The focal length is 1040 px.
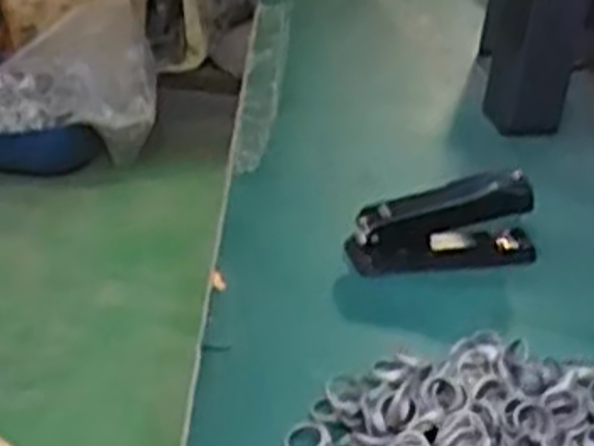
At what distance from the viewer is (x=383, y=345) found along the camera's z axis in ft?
2.007

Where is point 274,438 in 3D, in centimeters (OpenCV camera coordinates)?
(-1.2, 11.0, 53.0)

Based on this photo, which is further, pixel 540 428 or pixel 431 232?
pixel 431 232

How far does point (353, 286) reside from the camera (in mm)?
659

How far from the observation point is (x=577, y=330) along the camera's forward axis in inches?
25.45

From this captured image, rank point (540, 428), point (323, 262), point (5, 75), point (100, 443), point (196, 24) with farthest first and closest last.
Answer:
point (196, 24) > point (5, 75) > point (100, 443) > point (323, 262) > point (540, 428)

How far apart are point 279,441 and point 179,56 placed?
6.572 feet

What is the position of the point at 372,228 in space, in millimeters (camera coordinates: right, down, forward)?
(49, 4, 677)

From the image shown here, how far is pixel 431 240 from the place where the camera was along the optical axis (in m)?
0.685

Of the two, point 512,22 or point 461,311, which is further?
point 512,22

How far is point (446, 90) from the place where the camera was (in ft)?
3.048

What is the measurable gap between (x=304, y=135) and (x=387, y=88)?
131 millimetres

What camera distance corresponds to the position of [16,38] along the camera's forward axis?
2394 mm

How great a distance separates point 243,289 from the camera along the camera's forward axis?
25.23 inches

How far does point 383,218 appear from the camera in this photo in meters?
0.679

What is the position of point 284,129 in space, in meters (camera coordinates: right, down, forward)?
(-0.010, -0.075, 0.831)

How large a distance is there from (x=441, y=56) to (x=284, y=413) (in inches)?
21.32

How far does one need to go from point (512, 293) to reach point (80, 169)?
1.582 m

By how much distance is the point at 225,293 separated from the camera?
637 millimetres

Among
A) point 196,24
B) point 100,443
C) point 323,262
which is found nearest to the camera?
point 323,262

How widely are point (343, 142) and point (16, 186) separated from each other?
4.498 ft

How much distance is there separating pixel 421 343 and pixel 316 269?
0.088 metres

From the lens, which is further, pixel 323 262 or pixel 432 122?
pixel 432 122
